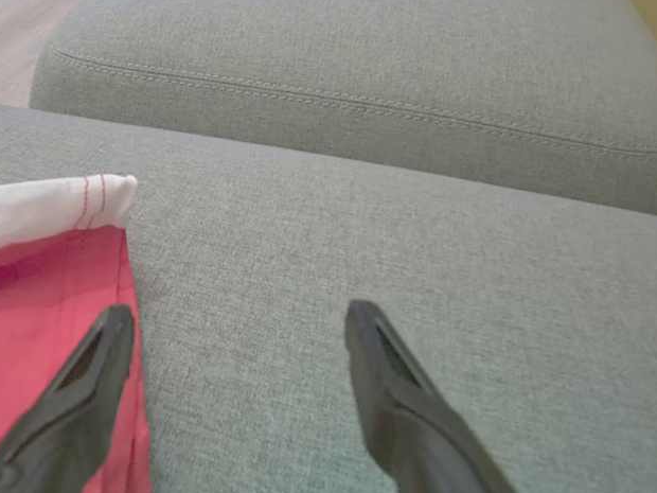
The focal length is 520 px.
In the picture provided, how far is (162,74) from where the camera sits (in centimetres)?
40.0

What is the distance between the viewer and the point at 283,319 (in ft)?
0.574

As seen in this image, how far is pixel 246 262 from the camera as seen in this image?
193 millimetres

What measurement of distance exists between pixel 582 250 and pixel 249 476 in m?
0.177

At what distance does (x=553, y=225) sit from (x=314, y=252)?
11.8cm

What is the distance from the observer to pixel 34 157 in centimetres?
23.1

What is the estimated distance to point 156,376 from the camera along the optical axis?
0.484ft

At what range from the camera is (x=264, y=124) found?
401 mm

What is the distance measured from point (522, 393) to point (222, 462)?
0.315 ft

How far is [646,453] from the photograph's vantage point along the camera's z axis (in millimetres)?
164

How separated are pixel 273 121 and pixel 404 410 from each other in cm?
34.3

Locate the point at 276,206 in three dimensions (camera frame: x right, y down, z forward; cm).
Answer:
(-2.3, -1.8, 22.9)

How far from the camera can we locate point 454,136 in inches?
15.63

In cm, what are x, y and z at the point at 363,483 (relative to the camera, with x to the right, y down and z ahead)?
(0.9, 6.3, 13.8)

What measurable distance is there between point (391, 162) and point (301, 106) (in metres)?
0.078

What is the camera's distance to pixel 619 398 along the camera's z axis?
178mm

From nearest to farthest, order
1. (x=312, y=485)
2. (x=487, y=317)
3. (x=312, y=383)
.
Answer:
1. (x=312, y=485)
2. (x=312, y=383)
3. (x=487, y=317)

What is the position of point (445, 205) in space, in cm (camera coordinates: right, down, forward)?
(5.3, -1.9, 25.8)

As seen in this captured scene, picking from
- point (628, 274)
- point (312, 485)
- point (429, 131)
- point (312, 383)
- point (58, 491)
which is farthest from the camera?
point (429, 131)

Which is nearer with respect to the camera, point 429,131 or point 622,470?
point 622,470

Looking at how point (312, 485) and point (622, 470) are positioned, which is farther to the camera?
point (622, 470)

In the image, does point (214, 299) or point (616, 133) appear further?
point (616, 133)

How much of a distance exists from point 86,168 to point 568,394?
21.0cm
